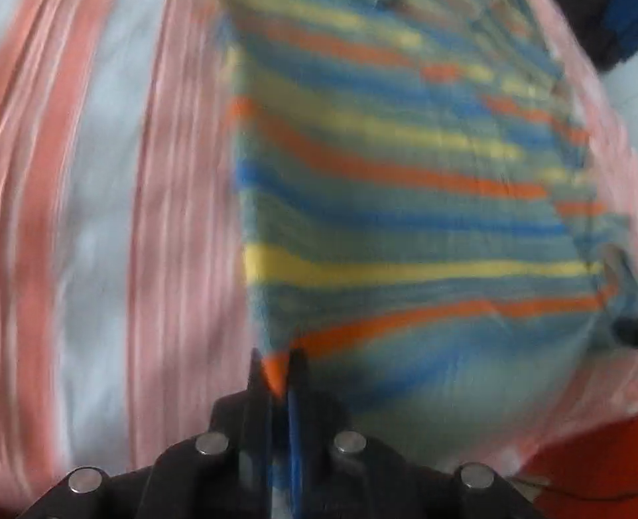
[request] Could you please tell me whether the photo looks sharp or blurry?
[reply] The photo looks rather blurry and soft overall.
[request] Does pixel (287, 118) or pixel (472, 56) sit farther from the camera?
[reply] Pixel (472, 56), I'd say.
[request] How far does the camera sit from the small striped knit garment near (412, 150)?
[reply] About 22.9 cm from the camera.
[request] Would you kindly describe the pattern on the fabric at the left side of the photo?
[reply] It has stripes in pink, reddish-orange and pale grey-blue.
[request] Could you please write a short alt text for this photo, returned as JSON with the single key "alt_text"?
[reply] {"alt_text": "A black gripper holding a multicoloured striped cloth above pink and pale striped fabric"}
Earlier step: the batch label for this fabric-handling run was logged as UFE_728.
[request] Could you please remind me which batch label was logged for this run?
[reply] The batch label logged for this run was UFE_728.
